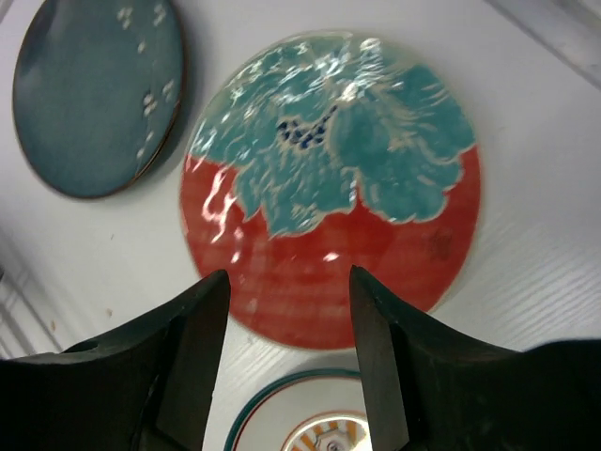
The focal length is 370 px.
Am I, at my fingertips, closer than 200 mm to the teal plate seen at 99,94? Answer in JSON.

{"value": false}

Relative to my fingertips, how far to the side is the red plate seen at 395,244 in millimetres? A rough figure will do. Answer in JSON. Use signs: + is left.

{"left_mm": -66}

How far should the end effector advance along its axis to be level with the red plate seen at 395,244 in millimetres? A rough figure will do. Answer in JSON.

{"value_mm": 66}

